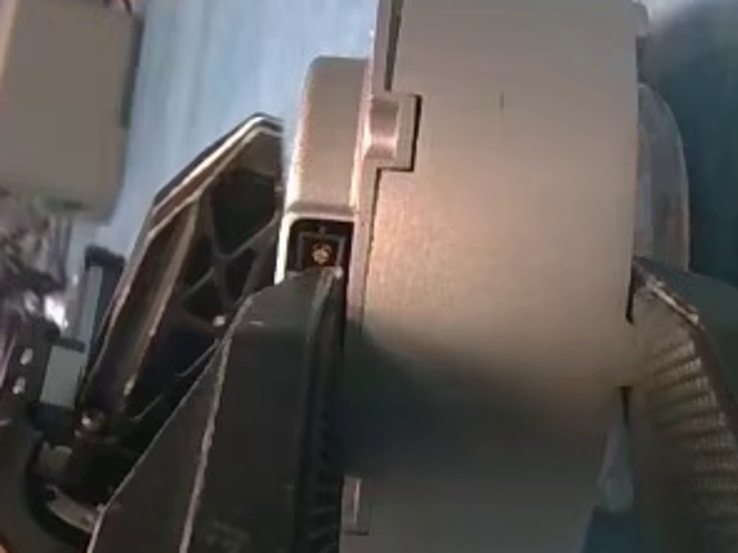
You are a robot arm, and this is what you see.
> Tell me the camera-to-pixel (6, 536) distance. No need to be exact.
Pixel (6, 536) sits about 20 cm away.
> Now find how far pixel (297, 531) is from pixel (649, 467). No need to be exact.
4 cm or so.
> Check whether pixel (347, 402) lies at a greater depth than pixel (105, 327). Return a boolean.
false
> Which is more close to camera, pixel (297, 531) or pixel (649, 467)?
pixel (297, 531)
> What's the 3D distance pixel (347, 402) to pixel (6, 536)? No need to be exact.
Best guess: 13 cm.
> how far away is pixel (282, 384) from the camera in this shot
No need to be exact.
Looks like 8 cm.
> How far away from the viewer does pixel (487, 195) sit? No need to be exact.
Pixel (487, 195) sits about 9 cm away.
